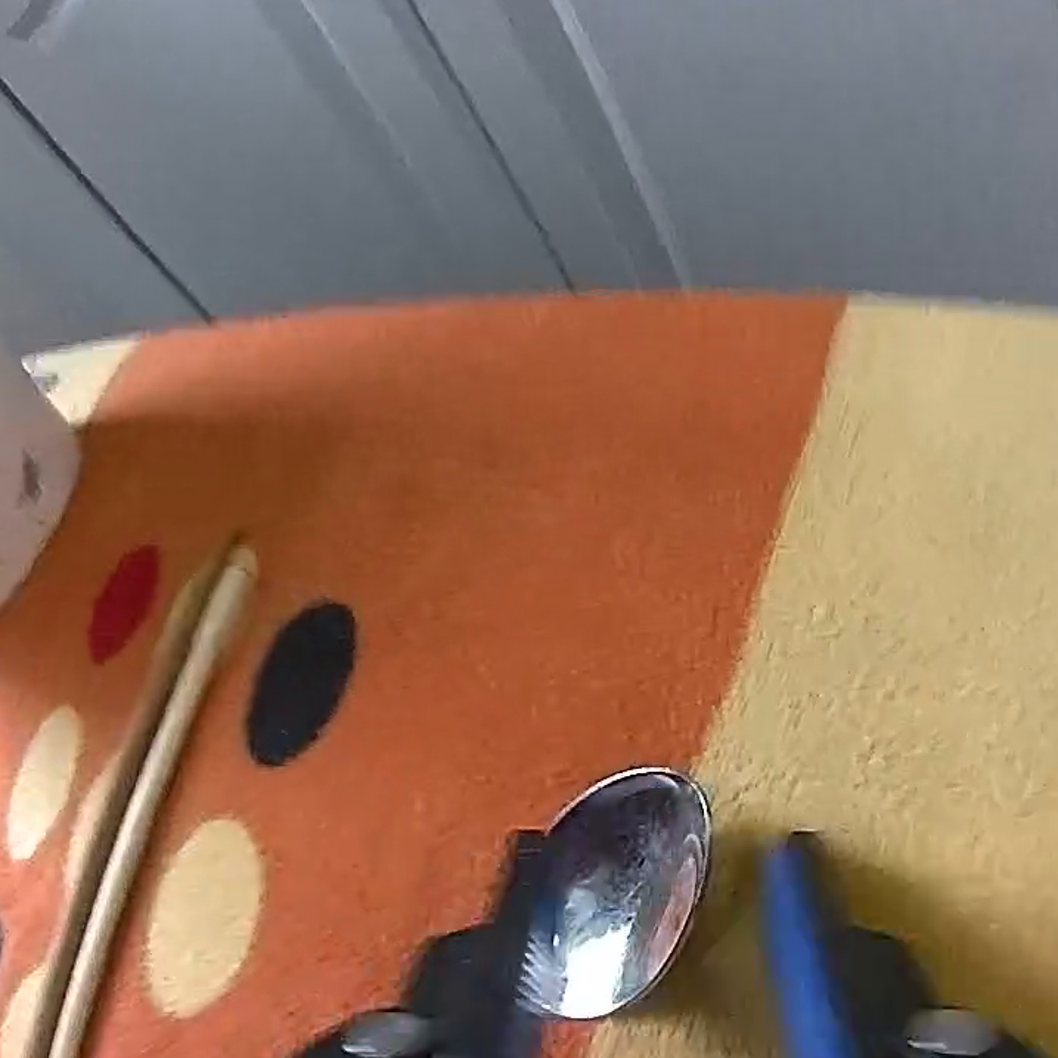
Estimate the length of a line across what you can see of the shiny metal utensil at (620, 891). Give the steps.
Physical size ≈ 3.8 cm
Edge pixels: (599, 1017), (641, 768)
Size in the image = sqrt((641 - 599)^2 + (1017 - 768)^2) = 253 px
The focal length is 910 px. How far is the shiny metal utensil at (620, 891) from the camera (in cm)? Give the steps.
Distance from the camera = focal length * physical size / size in the image = 910 * 3.8 / 253 = 13.7 cm
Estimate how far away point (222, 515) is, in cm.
21.8
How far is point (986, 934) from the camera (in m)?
0.115
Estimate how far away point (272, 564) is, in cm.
20.1
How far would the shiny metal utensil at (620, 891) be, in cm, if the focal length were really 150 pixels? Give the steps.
Distance from the camera = focal length * physical size / size in the image = 150 * 3.8 / 253 = 2.3 cm
